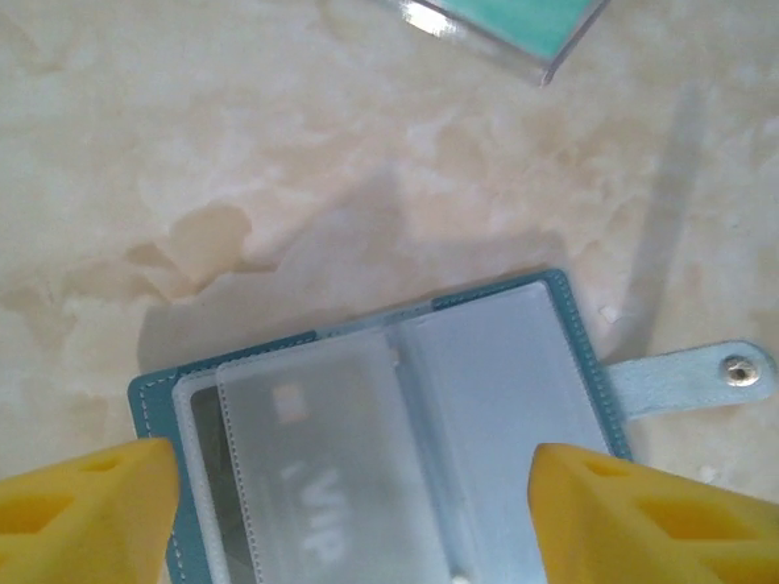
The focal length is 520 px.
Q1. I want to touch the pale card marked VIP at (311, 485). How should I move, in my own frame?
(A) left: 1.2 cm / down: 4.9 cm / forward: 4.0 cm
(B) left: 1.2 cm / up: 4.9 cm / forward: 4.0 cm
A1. (A) left: 1.2 cm / down: 4.9 cm / forward: 4.0 cm

